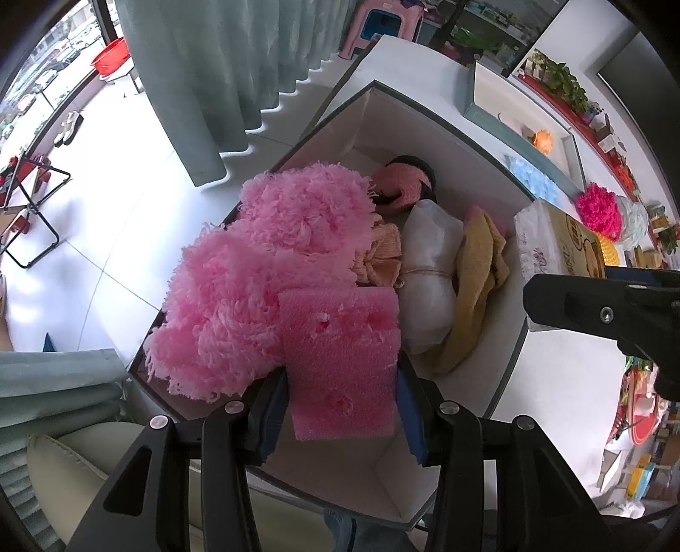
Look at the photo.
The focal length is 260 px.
1. How much is the distance from pixel column 554, row 222 to pixel column 253, row 241? In mm, please. No need to be exact. Write numbers in words.
one hundred thirty-one millimetres
2. Looking at this photo, what's the depth of pixel column 253, row 241? In mm, please. No need to be exact. Write numbers in words.
one hundred thirteen millimetres
3. Is pixel column 237, row 305 or is pixel column 529, row 422 the farther one from the camera?
pixel column 237, row 305
4. Can you tell if pixel column 367, row 483 is closer to the camera than pixel column 554, row 222? Answer yes or no.
no
